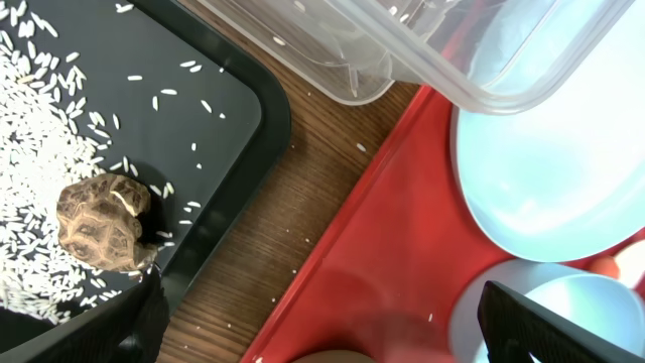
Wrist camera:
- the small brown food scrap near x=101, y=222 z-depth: 14 centimeters
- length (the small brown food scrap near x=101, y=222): 4 centimeters
